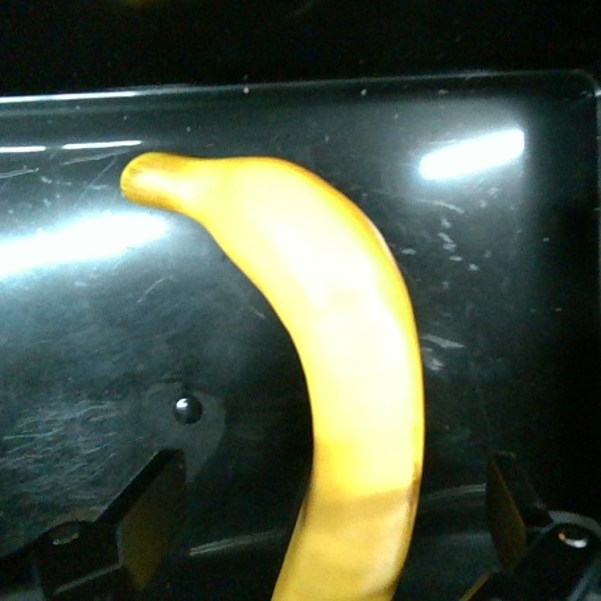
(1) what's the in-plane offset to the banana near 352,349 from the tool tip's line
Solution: 0.6 cm right, 4.7 cm up
